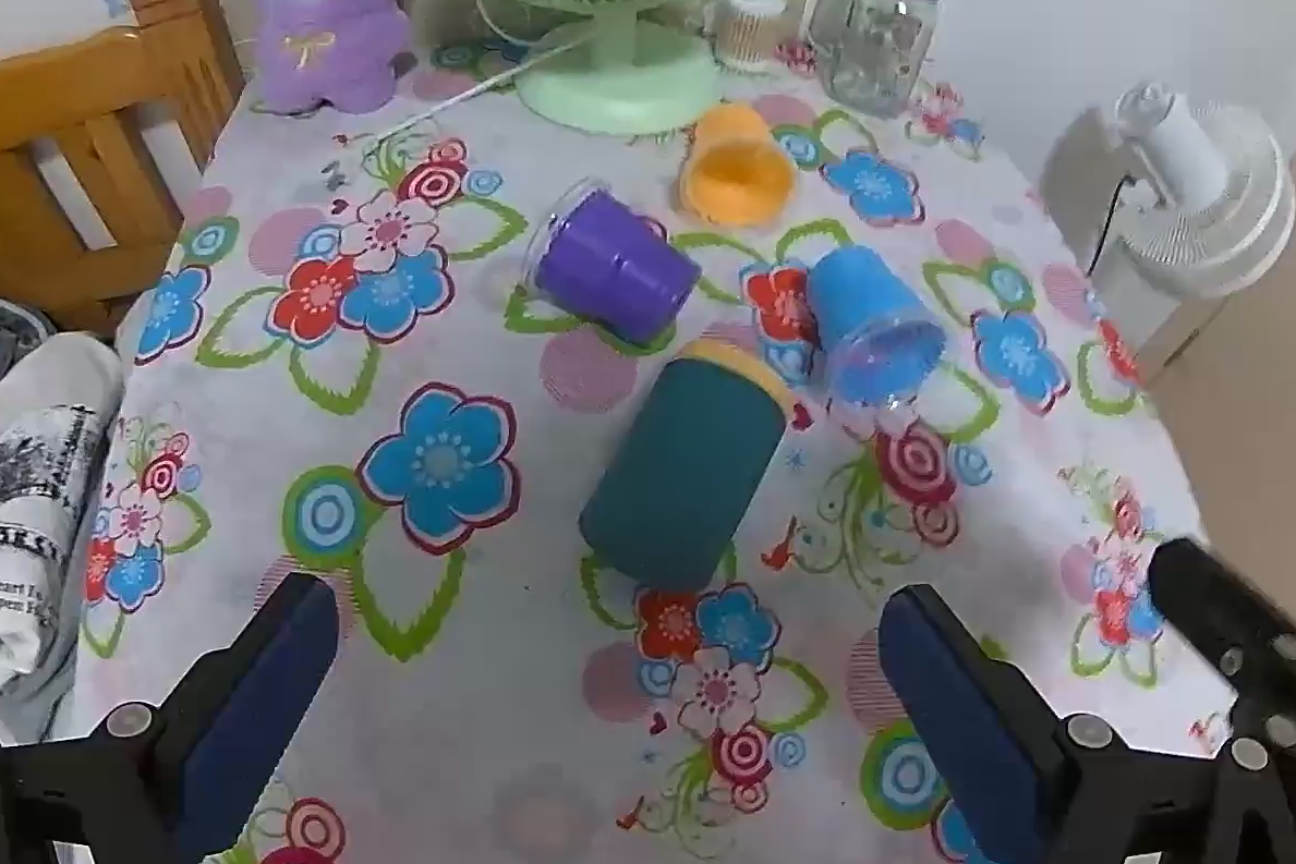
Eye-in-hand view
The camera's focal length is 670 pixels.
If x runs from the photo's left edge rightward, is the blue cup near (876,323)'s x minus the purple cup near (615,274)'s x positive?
yes
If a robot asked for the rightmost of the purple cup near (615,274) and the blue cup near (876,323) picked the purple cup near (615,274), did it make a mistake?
yes
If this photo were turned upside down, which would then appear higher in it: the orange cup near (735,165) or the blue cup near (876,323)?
the blue cup
